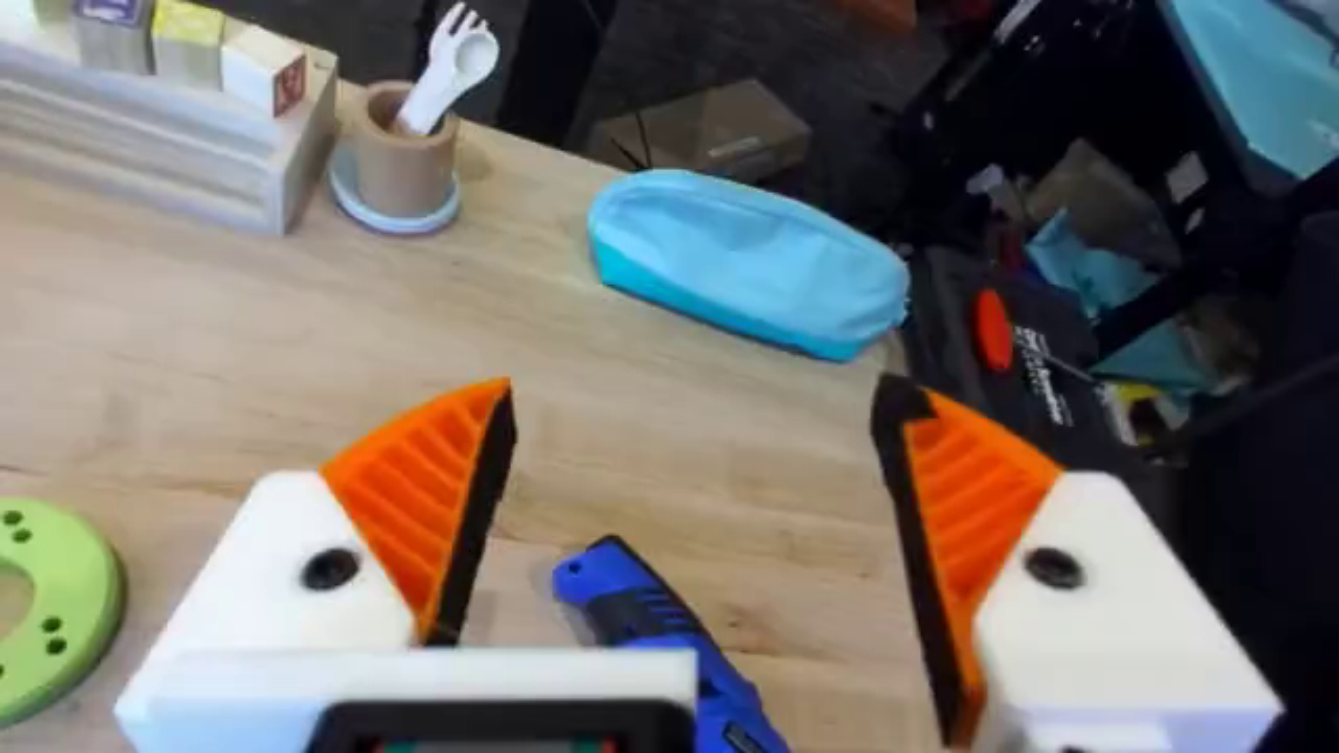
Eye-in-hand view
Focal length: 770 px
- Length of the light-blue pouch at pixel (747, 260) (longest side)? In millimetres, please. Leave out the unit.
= 240
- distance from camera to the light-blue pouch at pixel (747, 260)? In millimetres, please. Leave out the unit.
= 524
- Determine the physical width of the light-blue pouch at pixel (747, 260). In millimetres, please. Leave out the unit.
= 101
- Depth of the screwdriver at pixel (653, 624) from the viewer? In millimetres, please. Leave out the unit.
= 374
